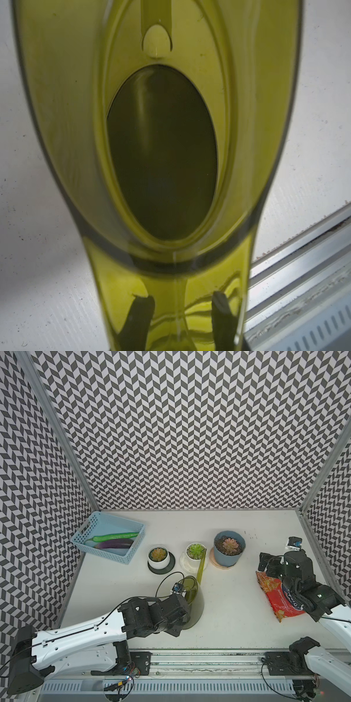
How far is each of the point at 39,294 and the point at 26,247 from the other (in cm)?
4.2

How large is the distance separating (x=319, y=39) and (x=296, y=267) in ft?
0.819

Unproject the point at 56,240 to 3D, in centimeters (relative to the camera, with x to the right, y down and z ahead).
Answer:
(-11.0, 5.7, 17.1)

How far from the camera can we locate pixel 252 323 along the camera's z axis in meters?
0.214

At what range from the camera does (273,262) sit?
223 millimetres

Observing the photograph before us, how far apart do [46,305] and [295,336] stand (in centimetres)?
26.8

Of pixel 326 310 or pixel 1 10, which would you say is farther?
pixel 326 310

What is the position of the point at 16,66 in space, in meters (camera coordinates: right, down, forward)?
(-0.142, -0.091, 0.169)

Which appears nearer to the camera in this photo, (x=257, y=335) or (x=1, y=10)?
(x=1, y=10)

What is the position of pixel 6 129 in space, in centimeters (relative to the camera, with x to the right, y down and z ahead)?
(-15.0, -3.9, 16.5)

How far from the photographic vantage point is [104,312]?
6.88 inches

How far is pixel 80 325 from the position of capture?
6.78 inches

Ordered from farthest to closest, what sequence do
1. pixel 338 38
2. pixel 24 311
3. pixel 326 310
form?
pixel 338 38
pixel 326 310
pixel 24 311

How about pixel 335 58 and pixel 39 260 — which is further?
pixel 335 58

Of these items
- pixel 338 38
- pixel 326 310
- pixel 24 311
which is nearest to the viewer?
pixel 24 311

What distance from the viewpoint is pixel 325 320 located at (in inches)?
9.27

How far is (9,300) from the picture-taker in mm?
160

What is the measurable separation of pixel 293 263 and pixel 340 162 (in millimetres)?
127

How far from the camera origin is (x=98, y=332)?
0.175 metres

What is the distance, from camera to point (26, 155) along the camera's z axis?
168mm

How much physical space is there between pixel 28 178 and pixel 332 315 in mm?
359

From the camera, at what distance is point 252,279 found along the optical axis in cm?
21.5

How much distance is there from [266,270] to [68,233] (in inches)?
8.24
